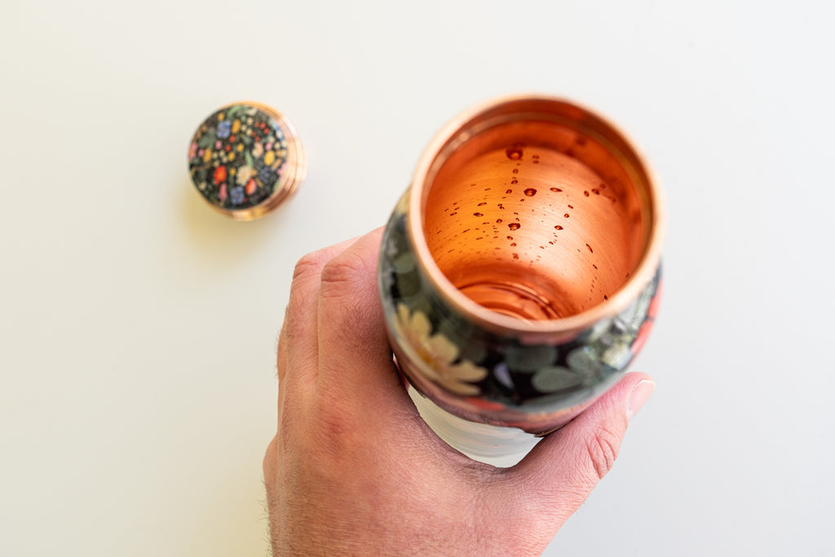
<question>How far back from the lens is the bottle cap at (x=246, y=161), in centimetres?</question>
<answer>approximately 38.0 centimetres</answer>
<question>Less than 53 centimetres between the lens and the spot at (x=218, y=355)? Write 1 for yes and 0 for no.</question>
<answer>1</answer>
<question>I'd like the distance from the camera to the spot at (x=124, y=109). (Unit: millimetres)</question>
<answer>approximately 410 millimetres</answer>
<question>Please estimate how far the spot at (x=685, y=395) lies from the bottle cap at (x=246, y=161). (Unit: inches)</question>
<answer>approximately 7.8 inches</answer>
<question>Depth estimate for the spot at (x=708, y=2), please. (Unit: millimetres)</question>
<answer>approximately 374 millimetres</answer>
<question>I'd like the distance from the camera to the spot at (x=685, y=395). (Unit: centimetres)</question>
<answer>approximately 36.3 centimetres</answer>
